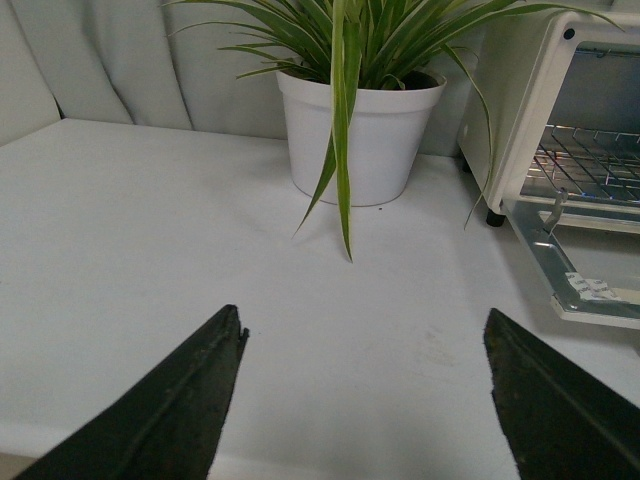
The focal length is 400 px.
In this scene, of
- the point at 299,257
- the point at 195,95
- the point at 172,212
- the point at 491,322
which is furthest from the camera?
the point at 195,95

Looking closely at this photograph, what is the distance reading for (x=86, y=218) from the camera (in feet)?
1.331

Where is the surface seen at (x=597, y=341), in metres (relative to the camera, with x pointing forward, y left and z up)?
(0.298, -0.210, -0.072)

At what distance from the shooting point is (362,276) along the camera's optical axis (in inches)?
13.86

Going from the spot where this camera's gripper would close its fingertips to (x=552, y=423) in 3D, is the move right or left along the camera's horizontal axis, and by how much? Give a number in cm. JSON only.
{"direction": "right", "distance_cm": 3.3}

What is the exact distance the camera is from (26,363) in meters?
0.257

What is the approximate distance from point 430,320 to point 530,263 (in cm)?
14.3

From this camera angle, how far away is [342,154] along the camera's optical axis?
31.7cm

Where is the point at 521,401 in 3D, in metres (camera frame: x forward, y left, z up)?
(0.082, -0.042, -0.032)

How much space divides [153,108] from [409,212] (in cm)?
42.6

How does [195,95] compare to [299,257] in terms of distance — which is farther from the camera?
[195,95]

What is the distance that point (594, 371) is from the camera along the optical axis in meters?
0.275

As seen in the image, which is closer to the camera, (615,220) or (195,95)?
(615,220)

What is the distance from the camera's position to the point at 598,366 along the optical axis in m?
0.278

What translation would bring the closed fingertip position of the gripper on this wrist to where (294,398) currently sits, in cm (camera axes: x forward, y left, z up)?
(14.3, 2.6, -7.6)

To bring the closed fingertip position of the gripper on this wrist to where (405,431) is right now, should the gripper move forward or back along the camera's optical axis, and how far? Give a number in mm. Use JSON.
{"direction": "forward", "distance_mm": 130}

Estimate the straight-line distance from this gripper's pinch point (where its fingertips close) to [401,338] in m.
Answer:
0.203

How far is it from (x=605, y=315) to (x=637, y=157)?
36.7 centimetres

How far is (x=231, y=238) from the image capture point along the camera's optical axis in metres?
0.390

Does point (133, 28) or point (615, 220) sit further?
point (133, 28)

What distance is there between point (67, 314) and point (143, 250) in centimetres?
9.0

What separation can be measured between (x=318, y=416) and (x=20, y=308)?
237 millimetres

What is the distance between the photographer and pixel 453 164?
578 mm

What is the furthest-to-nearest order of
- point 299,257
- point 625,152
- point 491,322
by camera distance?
point 625,152
point 299,257
point 491,322

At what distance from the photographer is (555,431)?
72 mm

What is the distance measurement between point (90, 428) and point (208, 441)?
0.028 meters

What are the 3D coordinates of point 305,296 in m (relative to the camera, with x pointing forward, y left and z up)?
(0.326, 0.012, -0.041)
